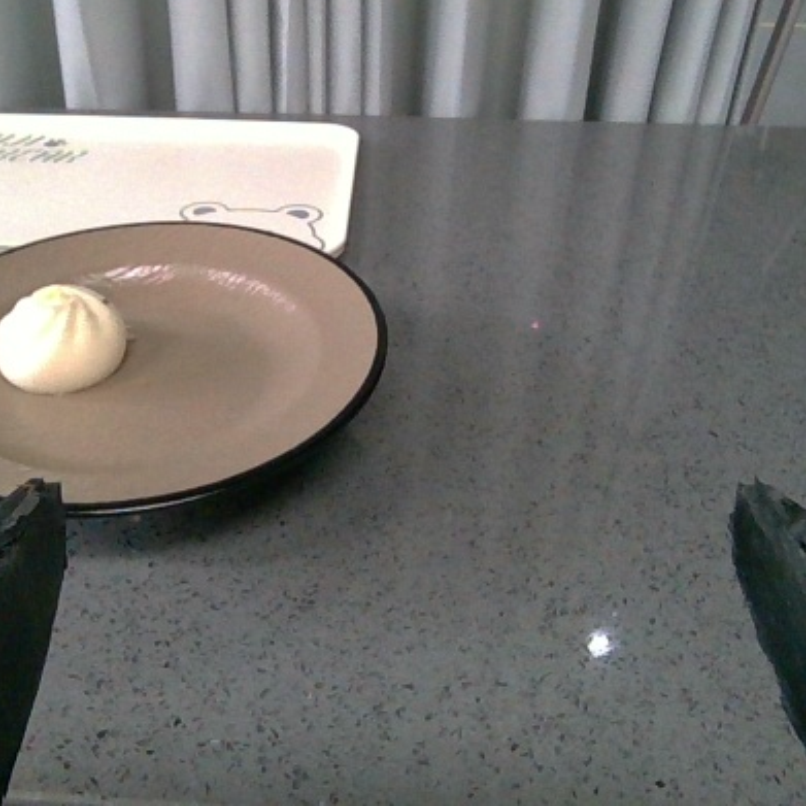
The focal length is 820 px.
Measured sideways from the fingers, the position of the plate @ (256, 353) is 3.6 centimeters to the left.
For the fingertips to be even with the plate @ (256, 353), the arm must advance 25.5 centimeters.
